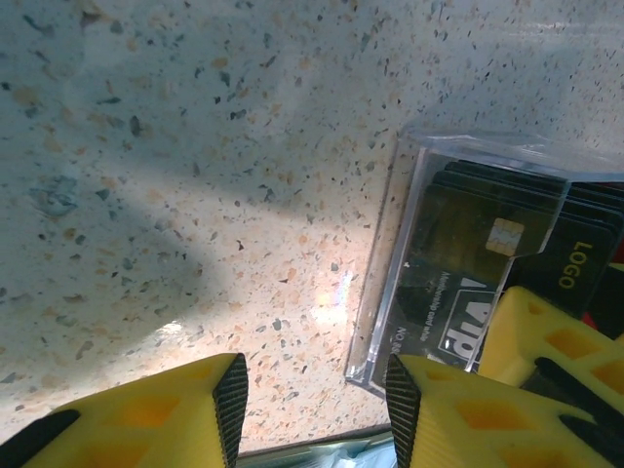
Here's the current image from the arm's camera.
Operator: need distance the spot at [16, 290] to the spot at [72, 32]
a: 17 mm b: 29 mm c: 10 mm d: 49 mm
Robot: d
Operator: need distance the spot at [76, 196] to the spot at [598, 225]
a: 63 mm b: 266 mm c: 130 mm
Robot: c
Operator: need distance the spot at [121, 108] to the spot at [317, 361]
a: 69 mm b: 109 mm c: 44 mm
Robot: b
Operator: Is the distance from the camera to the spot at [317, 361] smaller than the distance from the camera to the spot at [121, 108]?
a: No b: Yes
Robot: a
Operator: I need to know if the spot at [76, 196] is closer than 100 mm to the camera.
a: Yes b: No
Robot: a
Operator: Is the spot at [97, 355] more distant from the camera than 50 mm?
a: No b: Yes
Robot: b
